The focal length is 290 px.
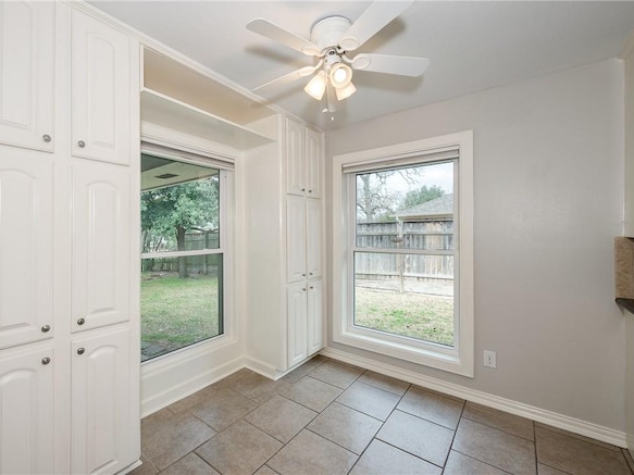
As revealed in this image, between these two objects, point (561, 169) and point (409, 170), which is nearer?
point (561, 169)

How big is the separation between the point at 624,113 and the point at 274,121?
237cm

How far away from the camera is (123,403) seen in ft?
4.85

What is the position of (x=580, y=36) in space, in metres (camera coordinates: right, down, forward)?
(1.47, -1.12, 1.65)

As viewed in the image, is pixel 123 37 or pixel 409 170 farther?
pixel 409 170

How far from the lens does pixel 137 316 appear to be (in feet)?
5.12

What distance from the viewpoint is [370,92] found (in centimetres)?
223

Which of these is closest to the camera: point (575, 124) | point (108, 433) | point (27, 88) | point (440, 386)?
point (27, 88)

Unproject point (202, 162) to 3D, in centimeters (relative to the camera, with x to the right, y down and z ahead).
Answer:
(-99, -65, 243)

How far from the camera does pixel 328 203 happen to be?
9.91 ft

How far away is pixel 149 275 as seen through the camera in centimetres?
217

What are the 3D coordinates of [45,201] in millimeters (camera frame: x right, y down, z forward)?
(-1214, -161, 1229)

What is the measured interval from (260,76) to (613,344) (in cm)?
288

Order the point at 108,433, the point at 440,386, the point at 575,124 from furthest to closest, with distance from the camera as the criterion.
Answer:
the point at 440,386 > the point at 575,124 > the point at 108,433

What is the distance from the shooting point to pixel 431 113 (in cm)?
245

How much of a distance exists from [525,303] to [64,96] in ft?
9.86

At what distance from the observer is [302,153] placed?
2.75 meters

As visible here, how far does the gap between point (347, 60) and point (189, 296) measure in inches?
84.1

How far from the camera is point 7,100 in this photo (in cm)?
113

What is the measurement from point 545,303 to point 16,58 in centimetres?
321

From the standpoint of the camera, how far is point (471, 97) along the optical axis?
2271 mm

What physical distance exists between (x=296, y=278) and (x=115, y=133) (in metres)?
1.75

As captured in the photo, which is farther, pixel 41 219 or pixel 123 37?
pixel 123 37
